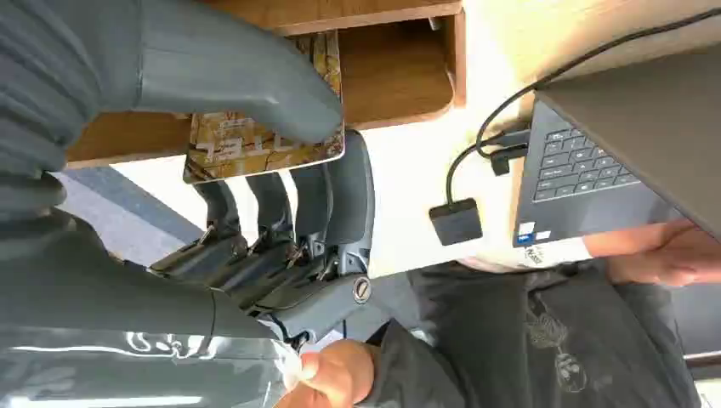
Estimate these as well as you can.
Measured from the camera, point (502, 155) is 34.4 cm away.
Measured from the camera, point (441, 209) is 41.6 cm away.
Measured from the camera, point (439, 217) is 41.3 cm away.
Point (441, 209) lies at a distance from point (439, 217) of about 0.9 cm.
